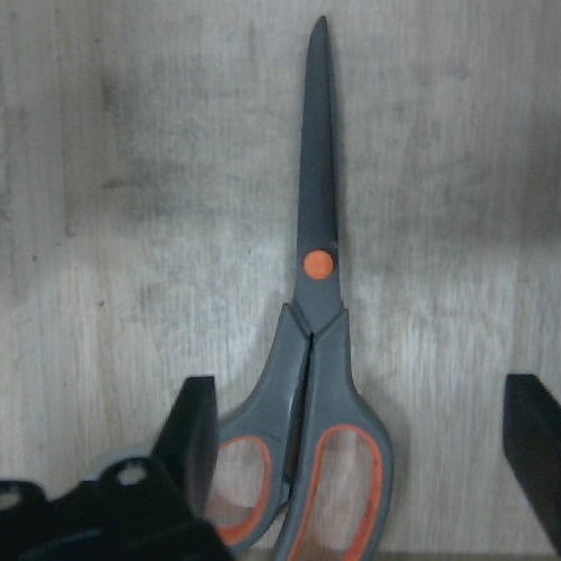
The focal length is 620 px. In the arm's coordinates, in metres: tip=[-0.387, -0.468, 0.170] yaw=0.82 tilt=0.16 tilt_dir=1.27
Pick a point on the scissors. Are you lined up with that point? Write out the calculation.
Scissors: pixel (305, 403)
Where the gripper would land: (333, 338)
Offset right in the picture ~ -0.010 m
Offset up in the picture ~ -0.024 m
Picture right, in the arm's axes = (cos(yaw), sin(yaw)) = (cos(0.82), sin(0.82)) = (0.682, 0.731)
Picture up, in the arm's axes = (-sin(yaw), cos(yaw)) = (-0.731, 0.682)
Move = offset right * picture right + offset up * picture up = -0.010 * (0.682, 0.731) + (-0.024) * (-0.731, 0.682) = (0.011, -0.024) m
Target = tip + move = (-0.387, -0.468) + (0.011, -0.024) = (-0.376, -0.492) m
Length of the move = sqrt(0.011**2 + (-0.024)**2) = 0.026 m
Lined up (within 0.02 m)? 0.026 >= 0.02, so no
